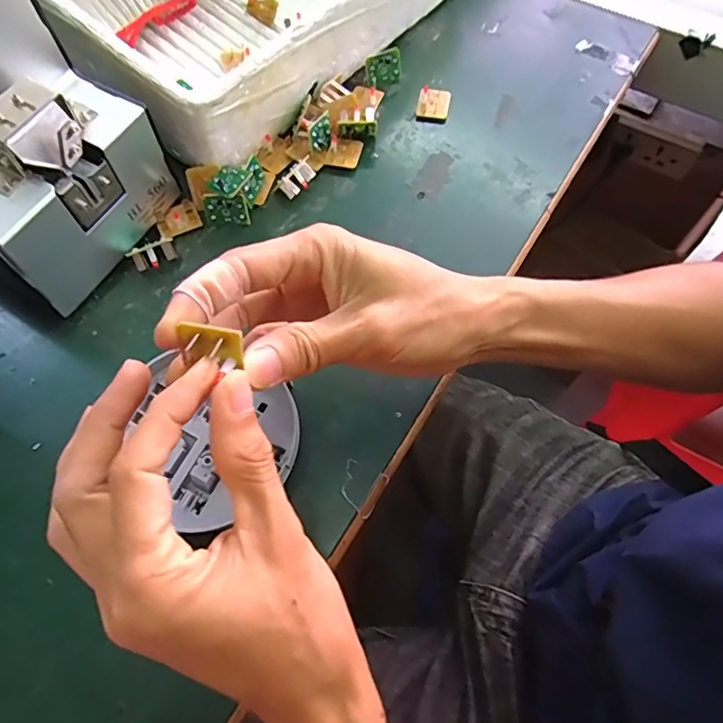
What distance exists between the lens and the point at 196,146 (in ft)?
1.161

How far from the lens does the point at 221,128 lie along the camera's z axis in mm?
347

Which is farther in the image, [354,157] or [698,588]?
[354,157]

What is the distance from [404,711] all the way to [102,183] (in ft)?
1.485

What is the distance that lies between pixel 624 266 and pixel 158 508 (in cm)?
80.9

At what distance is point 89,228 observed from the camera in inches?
12.63

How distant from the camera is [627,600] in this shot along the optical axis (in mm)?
339

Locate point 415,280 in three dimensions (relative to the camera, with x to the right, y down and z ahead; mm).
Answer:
(23, -35, 228)

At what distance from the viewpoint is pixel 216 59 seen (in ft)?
1.351

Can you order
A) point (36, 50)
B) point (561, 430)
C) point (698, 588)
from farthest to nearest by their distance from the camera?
point (561, 430)
point (36, 50)
point (698, 588)

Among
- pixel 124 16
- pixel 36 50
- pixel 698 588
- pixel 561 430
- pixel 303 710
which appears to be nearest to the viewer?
pixel 303 710

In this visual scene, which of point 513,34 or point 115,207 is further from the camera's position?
point 513,34

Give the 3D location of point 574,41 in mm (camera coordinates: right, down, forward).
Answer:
(182, -273, 446)

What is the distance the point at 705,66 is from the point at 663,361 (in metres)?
0.327

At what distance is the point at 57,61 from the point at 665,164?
75.1cm

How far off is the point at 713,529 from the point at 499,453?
7.47 inches

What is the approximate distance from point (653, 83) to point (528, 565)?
1.487ft

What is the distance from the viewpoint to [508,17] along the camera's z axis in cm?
46.1

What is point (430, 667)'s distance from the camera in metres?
0.446

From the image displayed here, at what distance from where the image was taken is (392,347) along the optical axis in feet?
0.728

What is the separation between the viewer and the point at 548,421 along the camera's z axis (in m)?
0.559

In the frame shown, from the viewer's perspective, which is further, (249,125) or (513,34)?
(513,34)

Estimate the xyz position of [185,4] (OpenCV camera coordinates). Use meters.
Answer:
(-0.139, -0.281, 0.412)
